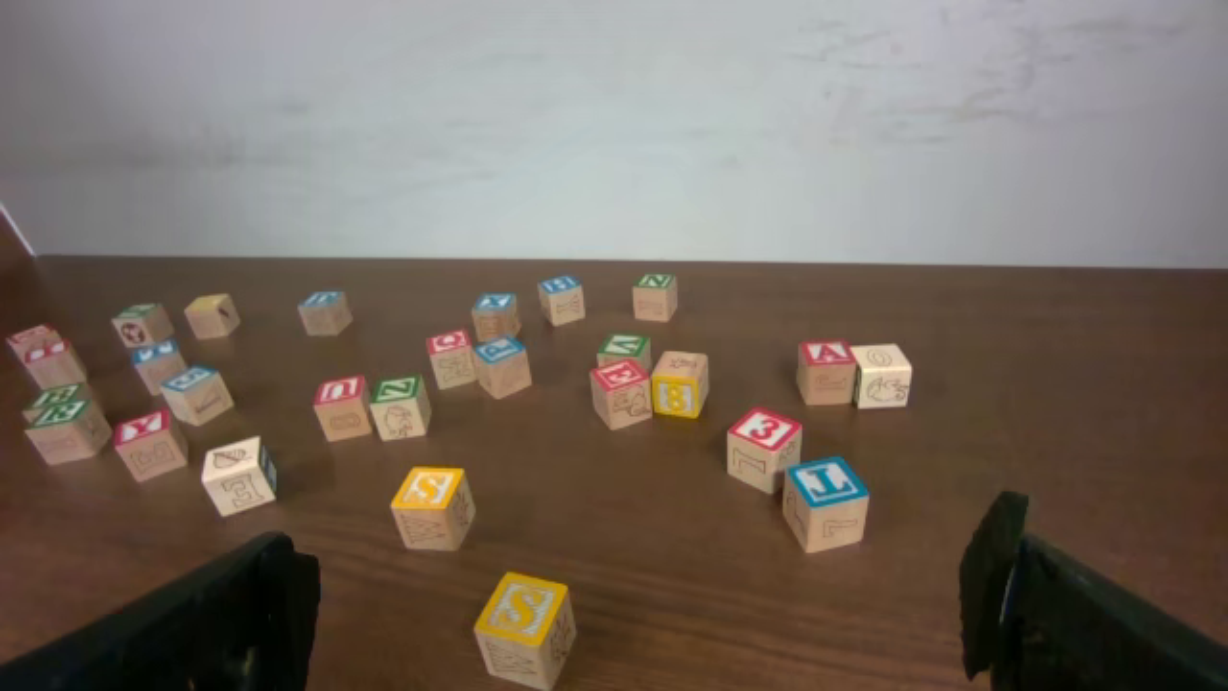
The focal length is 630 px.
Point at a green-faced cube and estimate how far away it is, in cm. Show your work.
Position in the image: (398, 400)
Endpoints: (395, 378), (406, 437)
Apparent size = sqrt((406 - 395)^2 + (437 - 378)^2) = 60 px
Actual size ≈ 4.0 cm
Distance = focal length * actual size / apparent size = 630 * 4.0 / 60 = 42.0 cm
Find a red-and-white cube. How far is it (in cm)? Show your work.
Position in the image: (764, 434)
Endpoints: (746, 483), (778, 415)
Apparent size = sqrt((778 - 746)^2 + (483 - 415)^2) = 75 px
Actual size ≈ 4.1 cm
Distance = focal length * actual size / apparent size = 630 * 4.1 / 75 = 34.4 cm
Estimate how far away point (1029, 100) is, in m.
0.493
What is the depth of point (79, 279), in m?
0.775
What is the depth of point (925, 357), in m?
0.441
